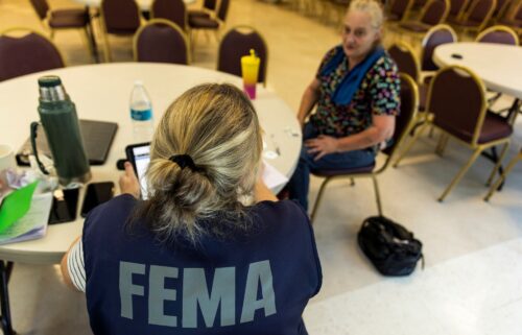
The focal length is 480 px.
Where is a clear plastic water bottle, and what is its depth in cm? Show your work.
Location: (141, 114)
Endpoints: (138, 80), (144, 141)
Size in the image = √((144 - 138)² + (141 - 80)²) = 61 px
True size ≈ 22.2 cm
Distance from the camera = focal length × true size / size in the image = 480 × 22.2 / 61 = 174.7 cm
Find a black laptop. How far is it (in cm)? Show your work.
Location: (91, 142)
Endpoints: (17, 153), (115, 134)
Size in the image = √((115 - 17)² + (153 - 134)²) = 100 px
True size ≈ 34.0 cm
Distance from the camera = focal length × true size / size in the image = 480 × 34.0 / 100 = 163.2 cm
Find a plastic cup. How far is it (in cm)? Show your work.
Location: (250, 73)
Endpoints: (251, 50), (251, 98)
Size in the image = 98 - 50 = 48 px
True size ≈ 20.1 cm
Distance from the camera = focal length × true size / size in the image = 480 × 20.1 / 48 = 201.0 cm
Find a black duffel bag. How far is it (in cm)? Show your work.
Location: (389, 246)
Endpoints: (362, 223), (423, 267)
Size in the image = √((423 - 362)² + (267 - 223)²) = 75 px
True size ≈ 33.0 cm
Distance from the camera = focal length × true size / size in the image = 480 × 33.0 / 75 = 211.2 cm
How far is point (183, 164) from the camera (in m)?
1.01
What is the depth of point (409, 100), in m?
2.03
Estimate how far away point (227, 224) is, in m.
1.04
